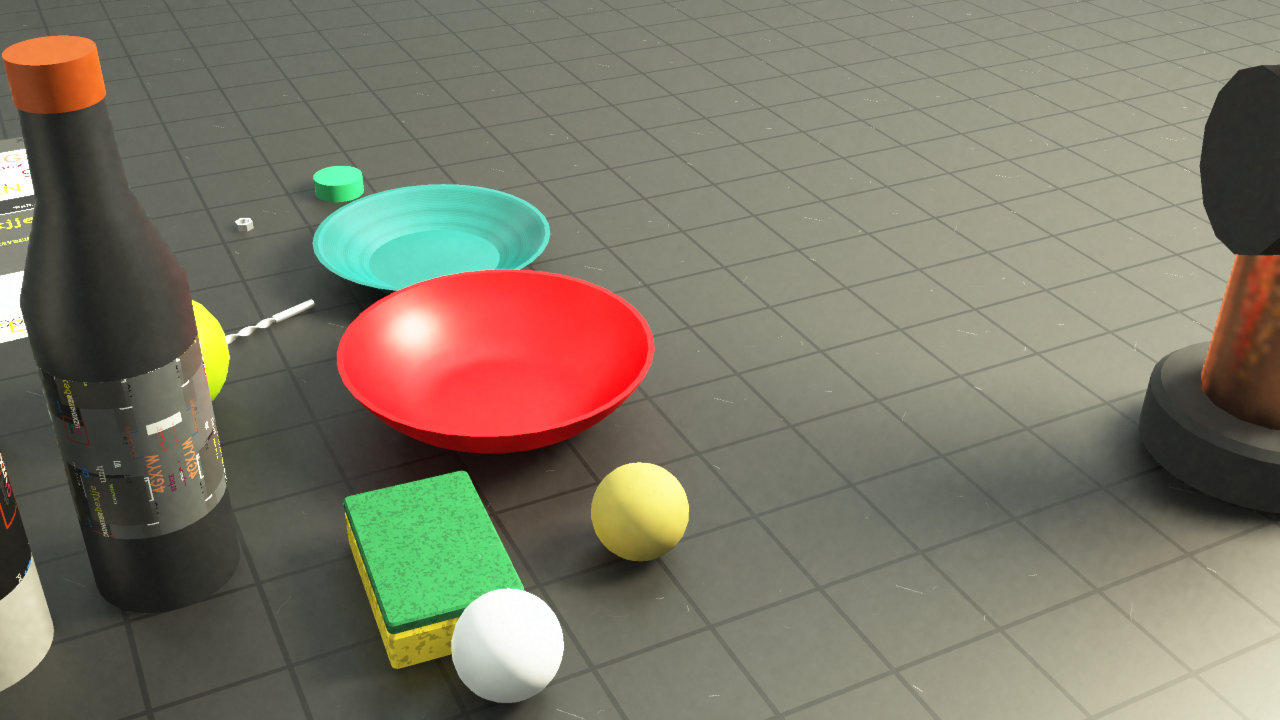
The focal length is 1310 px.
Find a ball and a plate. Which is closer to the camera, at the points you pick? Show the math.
Ball: pixel (639, 511), depth ≈ 55.2 cm
Plate: pixel (429, 235), depth ≈ 83.0 cm
Depths: 55.2 < 83.0
Answer: ball
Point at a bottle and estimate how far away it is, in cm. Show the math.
Location: (116, 347)
Edge pixels: (35, 38), (187, 605)
Size in pixels = √((187 − 35)² + (605 − 38)²) = 587 px
Actual size ≈ 23.5 cm
Distance from the camera = focal length × actual size ÷ size in pixels = 1310 × 23.5 ÷ 587 = 52.4 cm
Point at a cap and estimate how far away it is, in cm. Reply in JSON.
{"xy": [338, 184], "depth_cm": 87.2}
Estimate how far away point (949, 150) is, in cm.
96.8
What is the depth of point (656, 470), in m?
0.566
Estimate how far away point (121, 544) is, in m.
0.526
